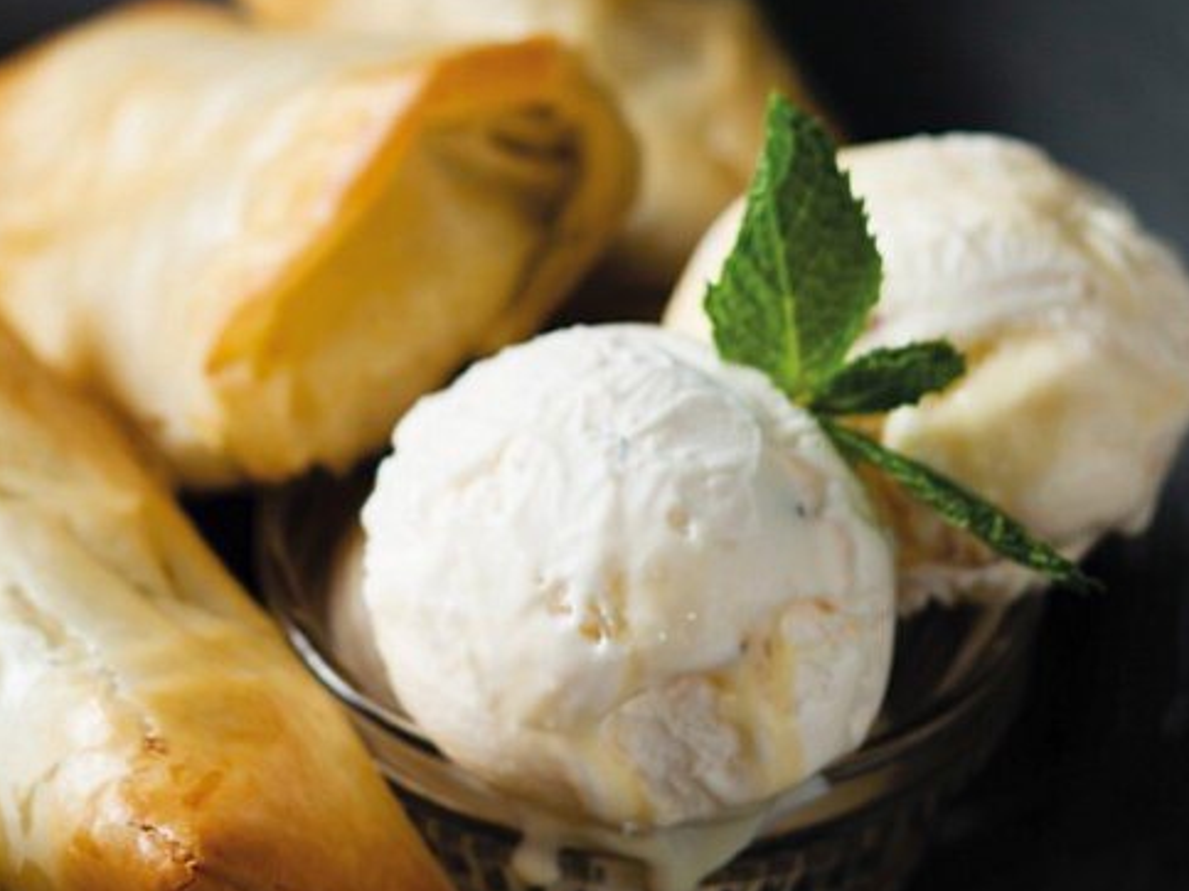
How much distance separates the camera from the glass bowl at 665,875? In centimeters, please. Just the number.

48.6

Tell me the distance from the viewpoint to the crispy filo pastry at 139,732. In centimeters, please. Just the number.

47.1

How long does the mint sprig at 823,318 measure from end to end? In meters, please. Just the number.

0.053

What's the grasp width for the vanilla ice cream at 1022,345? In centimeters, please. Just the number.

4.3

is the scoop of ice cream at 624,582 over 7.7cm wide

No

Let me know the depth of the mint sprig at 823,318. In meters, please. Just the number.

0.482

